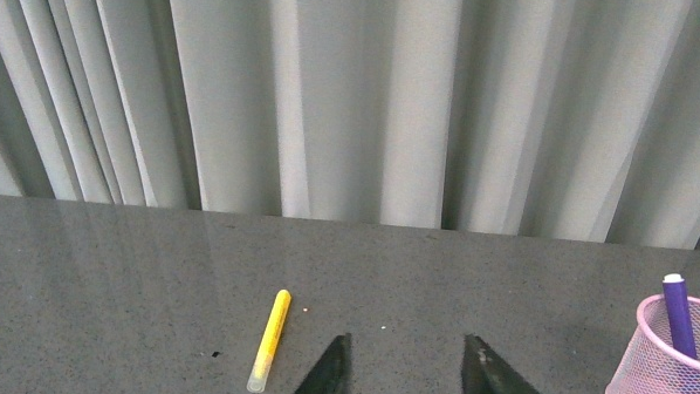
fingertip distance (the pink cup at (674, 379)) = 12.9 inches
